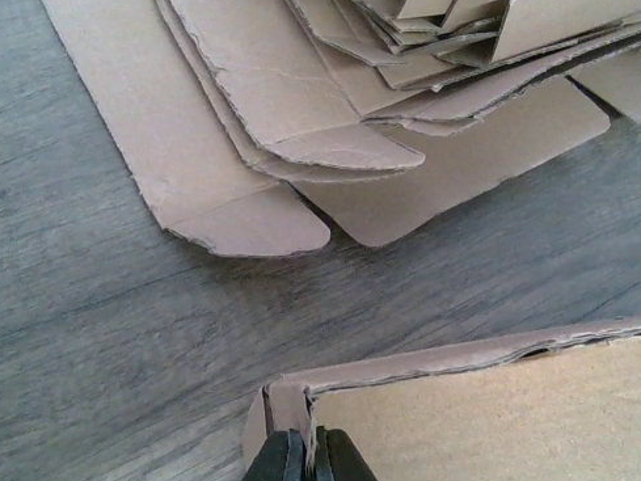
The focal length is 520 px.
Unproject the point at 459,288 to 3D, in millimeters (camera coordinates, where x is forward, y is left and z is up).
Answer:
(238, -64, -23)

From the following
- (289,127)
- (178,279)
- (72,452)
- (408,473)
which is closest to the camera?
(408,473)

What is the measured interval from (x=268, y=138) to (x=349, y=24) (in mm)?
81

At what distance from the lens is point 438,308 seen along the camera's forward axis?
23.2 centimetres

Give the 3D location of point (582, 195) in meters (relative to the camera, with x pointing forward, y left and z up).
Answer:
(0.274, -0.137, 0.023)

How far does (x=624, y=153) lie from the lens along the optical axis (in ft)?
0.954

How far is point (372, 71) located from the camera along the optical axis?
269 mm

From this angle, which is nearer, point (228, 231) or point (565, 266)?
point (228, 231)

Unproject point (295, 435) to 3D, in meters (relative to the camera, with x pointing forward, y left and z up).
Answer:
(0.087, 0.004, -0.034)

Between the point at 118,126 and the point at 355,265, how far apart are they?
12.6cm

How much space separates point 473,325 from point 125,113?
18.8 cm

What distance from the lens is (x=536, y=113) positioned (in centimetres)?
27.4

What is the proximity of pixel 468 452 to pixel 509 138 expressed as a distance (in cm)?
18.6

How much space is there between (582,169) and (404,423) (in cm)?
21.8

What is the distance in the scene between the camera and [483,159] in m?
0.252

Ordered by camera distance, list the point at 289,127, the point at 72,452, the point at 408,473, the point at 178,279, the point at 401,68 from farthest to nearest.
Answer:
the point at 401,68 > the point at 289,127 > the point at 178,279 > the point at 72,452 > the point at 408,473

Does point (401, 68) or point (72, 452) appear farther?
point (401, 68)

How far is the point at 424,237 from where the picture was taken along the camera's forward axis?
0.246 metres

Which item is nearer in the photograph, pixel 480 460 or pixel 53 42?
pixel 480 460

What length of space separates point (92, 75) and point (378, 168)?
0.146 meters

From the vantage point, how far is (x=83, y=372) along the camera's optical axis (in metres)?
0.194

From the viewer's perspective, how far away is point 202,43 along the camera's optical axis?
0.824 feet

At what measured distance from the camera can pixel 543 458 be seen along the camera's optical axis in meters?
0.118
